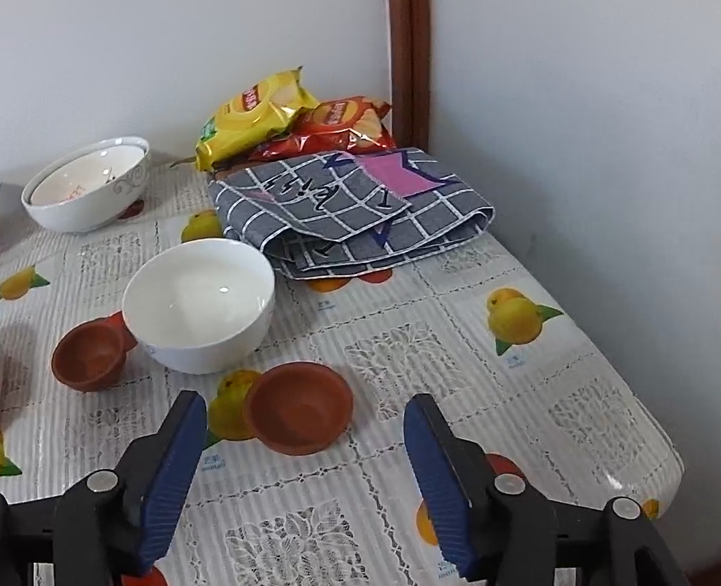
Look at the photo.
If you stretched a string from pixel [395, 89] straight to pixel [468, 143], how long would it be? Approx. 175 mm.
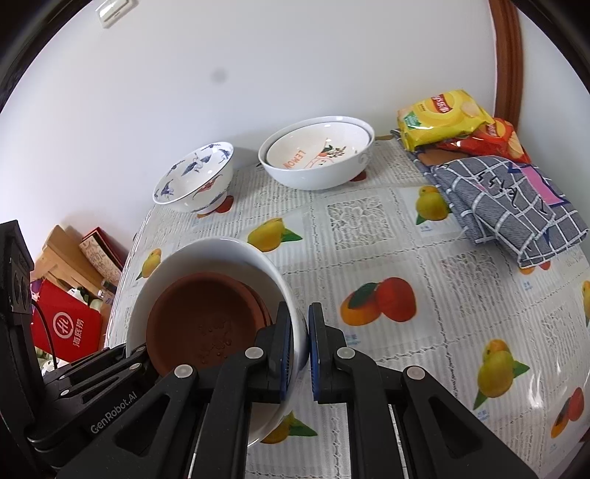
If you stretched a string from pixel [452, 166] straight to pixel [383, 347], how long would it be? Approx. 265 mm.
